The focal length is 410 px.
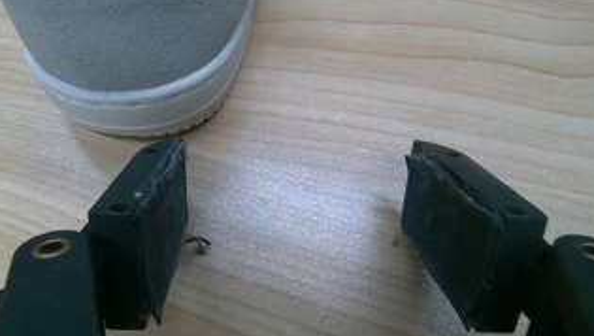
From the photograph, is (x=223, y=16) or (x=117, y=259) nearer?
(x=117, y=259)

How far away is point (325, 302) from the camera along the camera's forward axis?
0.328 ft

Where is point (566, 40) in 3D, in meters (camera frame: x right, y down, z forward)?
(0.093, -0.044, 0.148)

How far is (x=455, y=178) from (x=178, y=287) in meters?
0.067

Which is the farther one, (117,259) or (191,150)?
(191,150)

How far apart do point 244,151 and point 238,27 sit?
3.4 centimetres

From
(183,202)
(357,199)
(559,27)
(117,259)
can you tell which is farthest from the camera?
(559,27)

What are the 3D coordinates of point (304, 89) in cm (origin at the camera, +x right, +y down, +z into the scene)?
(0.2, -2.5, 12.9)

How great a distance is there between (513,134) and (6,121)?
0.498 feet

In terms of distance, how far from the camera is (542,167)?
0.123 meters

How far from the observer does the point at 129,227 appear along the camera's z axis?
62 mm

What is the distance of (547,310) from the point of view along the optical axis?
6.4 cm

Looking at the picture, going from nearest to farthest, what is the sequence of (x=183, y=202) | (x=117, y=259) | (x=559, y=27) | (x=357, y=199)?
(x=117, y=259) → (x=183, y=202) → (x=357, y=199) → (x=559, y=27)

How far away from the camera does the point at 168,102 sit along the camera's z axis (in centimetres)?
10.0

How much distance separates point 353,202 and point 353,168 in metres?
0.010

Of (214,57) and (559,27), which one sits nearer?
(214,57)

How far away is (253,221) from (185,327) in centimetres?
3.0

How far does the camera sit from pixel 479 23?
14.9 centimetres

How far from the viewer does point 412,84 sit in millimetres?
133

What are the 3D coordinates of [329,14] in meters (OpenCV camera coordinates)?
(0.011, -0.055, 0.145)

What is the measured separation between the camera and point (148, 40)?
86 mm

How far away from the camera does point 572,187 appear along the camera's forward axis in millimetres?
120

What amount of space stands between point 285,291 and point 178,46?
0.207 ft
